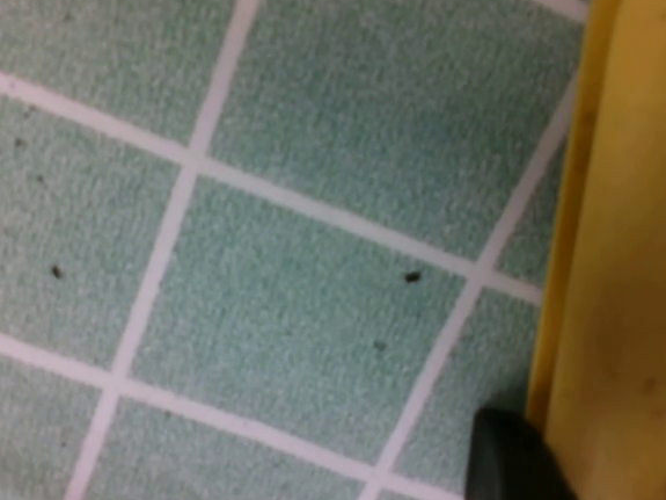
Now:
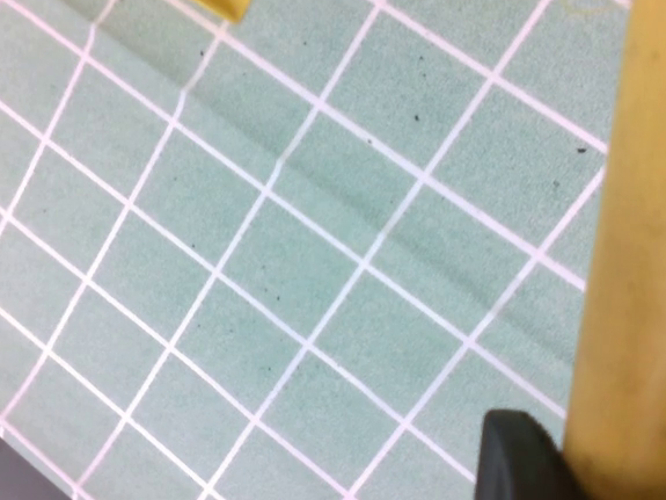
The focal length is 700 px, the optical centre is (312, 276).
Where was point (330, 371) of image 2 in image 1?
out of view
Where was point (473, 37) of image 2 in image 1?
[123, 80]
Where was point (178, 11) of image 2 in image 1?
out of view
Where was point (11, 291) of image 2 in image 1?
out of view
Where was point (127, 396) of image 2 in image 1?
out of view
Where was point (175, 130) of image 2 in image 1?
out of view
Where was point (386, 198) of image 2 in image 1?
[51, 439]
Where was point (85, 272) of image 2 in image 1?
out of view
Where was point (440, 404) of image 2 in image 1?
out of view
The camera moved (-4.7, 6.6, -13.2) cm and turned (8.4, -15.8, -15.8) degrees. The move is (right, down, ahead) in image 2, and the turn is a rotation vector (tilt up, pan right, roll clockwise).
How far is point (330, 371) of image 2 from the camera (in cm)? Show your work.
Match in image 1: out of view, so can't triangulate
Depth by eye ≈ 27.5 cm
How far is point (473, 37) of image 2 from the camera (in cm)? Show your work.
Match in image 1: (123, 80)
Lens distortion: small
Corrected for the turn = (123, 80) rotated by (-8.4, 15.8, 15.8) degrees = (364, 174)
Disparity in y = 174 - 37 = 137 px
Pixels from centre = 174 - 276 = -102 px
Depth = (focal length × move down - pixels from centre × move ahead) / disparity = (700 × 6.6 - (-102) × (-13.2)) / 137 = (4620 - 1346.4) / 137 = 3273.6 / 137 = 23.9 cm
